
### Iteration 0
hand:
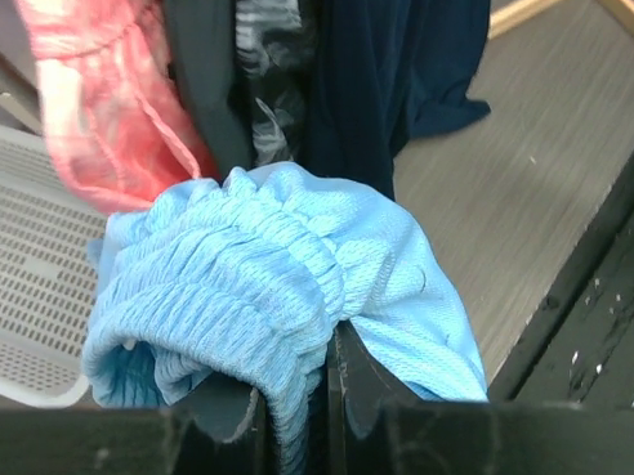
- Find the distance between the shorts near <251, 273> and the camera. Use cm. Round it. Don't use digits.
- Eleven centimetres
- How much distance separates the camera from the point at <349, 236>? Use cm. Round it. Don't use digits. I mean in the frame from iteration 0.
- Fourteen centimetres

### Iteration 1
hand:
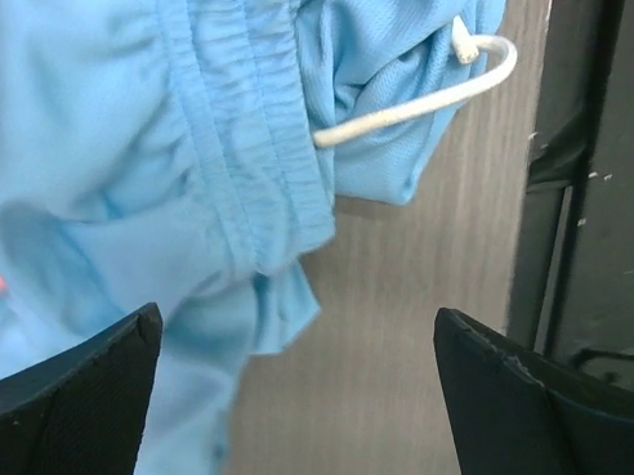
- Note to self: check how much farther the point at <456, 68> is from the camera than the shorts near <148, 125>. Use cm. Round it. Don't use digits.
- Three centimetres
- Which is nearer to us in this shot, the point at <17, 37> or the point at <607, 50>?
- The point at <17, 37>
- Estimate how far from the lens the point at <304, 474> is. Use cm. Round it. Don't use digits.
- Twenty-eight centimetres
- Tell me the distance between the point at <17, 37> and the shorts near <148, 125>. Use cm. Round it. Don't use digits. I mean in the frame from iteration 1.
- Four centimetres
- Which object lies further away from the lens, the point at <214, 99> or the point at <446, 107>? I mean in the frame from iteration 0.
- The point at <446, 107>
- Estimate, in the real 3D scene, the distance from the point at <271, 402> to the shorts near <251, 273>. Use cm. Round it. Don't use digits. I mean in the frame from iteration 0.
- Four centimetres
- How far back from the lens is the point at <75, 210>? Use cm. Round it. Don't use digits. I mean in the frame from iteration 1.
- Eighteen centimetres
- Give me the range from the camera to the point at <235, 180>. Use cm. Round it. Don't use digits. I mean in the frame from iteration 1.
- Eighteen centimetres
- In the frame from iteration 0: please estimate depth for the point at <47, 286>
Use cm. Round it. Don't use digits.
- Sixty-four centimetres
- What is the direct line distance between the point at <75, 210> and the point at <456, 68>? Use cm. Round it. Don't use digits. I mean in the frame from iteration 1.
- Sixteen centimetres
